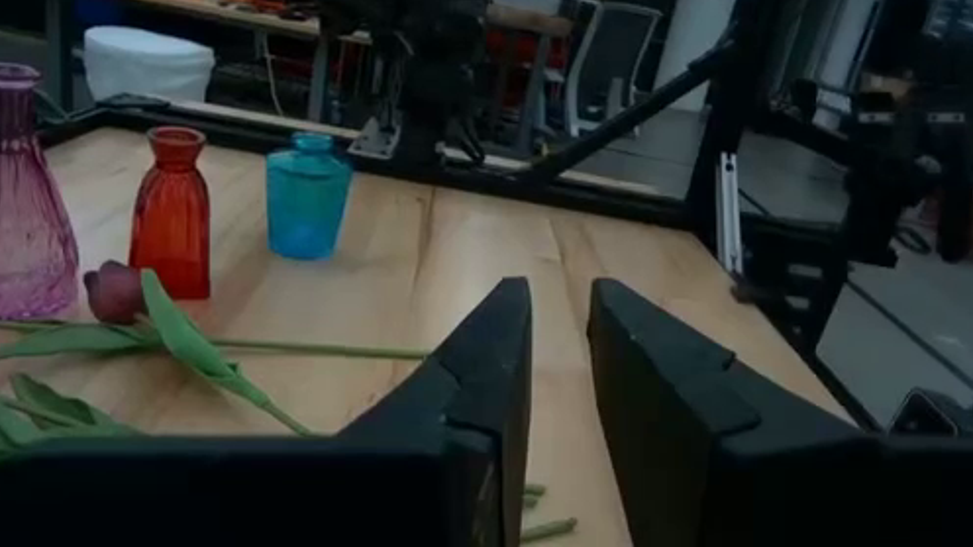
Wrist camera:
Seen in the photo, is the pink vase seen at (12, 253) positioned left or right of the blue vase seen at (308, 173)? left
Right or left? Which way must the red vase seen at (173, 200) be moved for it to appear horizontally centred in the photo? right
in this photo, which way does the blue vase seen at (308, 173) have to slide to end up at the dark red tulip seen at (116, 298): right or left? left
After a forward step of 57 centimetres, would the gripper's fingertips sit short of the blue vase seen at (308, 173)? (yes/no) No.
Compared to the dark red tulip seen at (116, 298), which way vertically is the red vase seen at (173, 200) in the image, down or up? up
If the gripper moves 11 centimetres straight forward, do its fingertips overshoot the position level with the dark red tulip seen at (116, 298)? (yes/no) No.
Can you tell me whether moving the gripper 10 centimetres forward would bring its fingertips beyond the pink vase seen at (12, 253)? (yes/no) No.
